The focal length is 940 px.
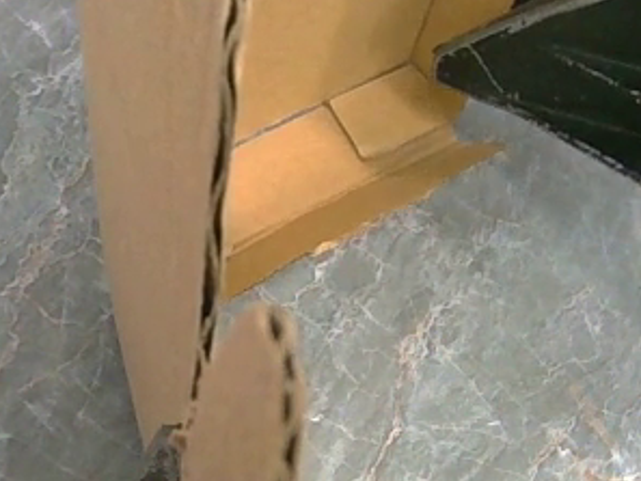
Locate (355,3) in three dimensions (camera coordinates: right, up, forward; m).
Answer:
(0.009, 0.071, 0.294)

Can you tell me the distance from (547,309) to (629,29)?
0.112 m

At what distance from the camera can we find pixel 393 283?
327mm

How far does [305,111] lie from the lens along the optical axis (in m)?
0.323

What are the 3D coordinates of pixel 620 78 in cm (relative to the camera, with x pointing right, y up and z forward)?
(8.2, 4.4, 27.3)

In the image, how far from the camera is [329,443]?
298 mm

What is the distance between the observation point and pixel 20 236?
29.5 centimetres

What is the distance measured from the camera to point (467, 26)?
1.021ft

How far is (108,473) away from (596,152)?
17.3 cm

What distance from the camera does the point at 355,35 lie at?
1.007ft

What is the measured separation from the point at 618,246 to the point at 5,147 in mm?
223

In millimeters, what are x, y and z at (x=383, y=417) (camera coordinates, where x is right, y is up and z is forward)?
(20, -58, 307)

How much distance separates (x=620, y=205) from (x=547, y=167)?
0.104 ft

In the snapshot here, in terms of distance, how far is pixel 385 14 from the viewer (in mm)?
305

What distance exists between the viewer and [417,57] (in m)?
0.331

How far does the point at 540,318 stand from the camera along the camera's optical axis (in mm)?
339

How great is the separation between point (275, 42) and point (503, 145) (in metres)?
0.112

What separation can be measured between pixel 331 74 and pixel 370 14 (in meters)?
0.024
